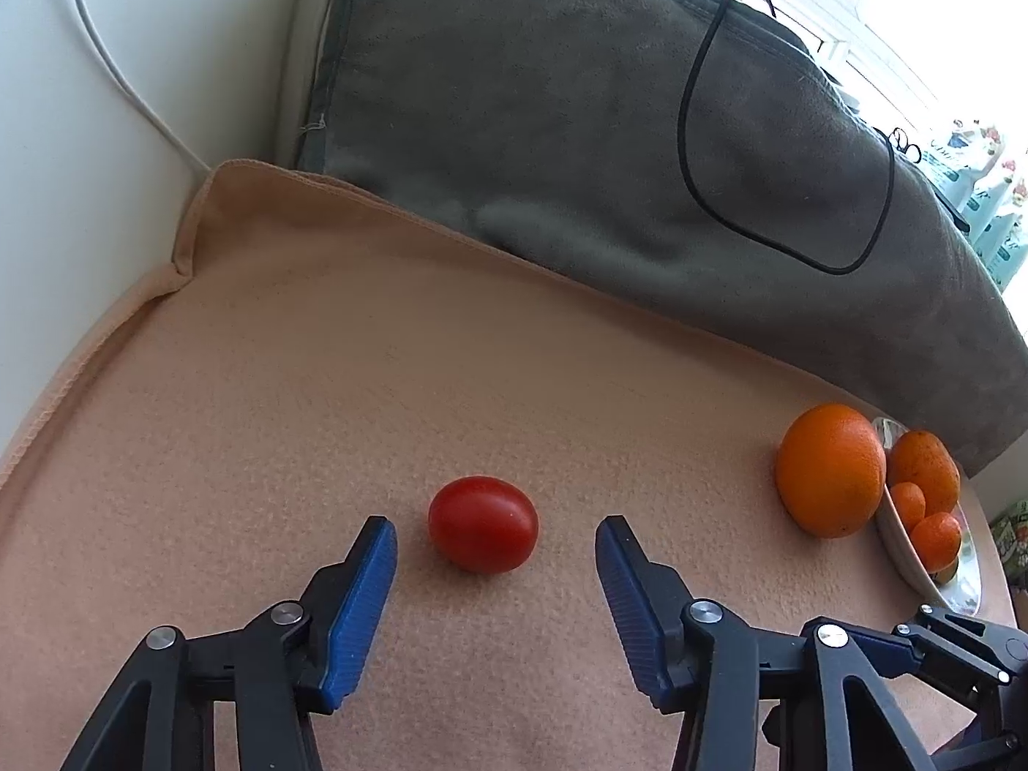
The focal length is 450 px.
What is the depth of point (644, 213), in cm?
22.2
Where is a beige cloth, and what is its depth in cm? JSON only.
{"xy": [336, 357], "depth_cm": 17.5}
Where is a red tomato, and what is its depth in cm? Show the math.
Location: (483, 522)
Endpoints: (428, 524), (538, 524)
Apparent size = 538 − 428 = 110 px
Physical size ≈ 3.3 cm
Distance from the camera = focal length × physical size ÷ apparent size = 450 × 3.3 ÷ 110 = 13.5 cm
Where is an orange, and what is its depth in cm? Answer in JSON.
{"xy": [828, 466], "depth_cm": 16.9}
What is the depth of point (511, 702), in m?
0.110
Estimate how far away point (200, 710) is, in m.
0.058
